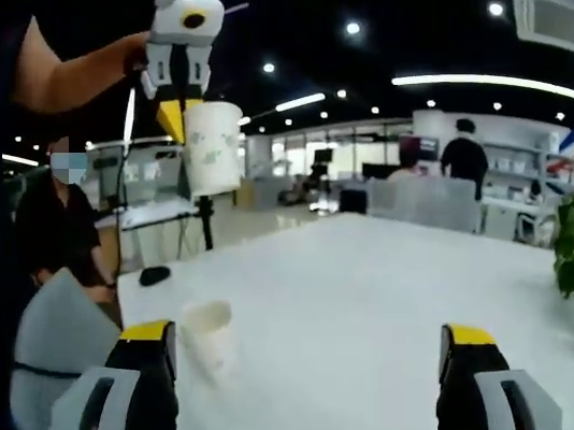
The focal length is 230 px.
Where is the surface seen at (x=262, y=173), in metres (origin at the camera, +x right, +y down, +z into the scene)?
(-0.653, -1.109, 6.039)

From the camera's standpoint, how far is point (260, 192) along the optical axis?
5636 mm

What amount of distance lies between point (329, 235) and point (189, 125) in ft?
2.53

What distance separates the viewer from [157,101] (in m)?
0.18

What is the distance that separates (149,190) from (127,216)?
6.03 metres

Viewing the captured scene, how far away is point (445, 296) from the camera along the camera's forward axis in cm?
39.5

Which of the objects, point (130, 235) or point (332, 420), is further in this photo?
point (130, 235)

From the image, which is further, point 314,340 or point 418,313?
point 418,313

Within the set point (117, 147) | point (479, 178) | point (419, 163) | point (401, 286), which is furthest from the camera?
point (117, 147)

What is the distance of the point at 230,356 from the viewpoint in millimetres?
229

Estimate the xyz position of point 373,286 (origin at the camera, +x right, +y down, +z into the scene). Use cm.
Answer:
(19.8, 16.5, 48.1)

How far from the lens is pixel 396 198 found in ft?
3.76

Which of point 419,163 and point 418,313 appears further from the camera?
point 419,163

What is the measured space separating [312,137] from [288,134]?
2.144 ft

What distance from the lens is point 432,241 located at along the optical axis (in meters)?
0.77

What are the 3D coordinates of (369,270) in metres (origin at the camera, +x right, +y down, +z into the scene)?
(0.219, 0.148, 0.571)

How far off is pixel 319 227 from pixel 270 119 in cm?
555.8

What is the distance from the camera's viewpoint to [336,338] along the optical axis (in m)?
0.33

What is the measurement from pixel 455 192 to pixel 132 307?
132.6 centimetres

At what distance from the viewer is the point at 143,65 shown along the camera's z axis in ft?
0.55

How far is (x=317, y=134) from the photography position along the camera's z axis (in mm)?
5940

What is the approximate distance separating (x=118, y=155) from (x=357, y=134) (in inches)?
267.76

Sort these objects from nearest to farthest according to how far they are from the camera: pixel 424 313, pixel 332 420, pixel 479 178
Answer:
1. pixel 332 420
2. pixel 424 313
3. pixel 479 178
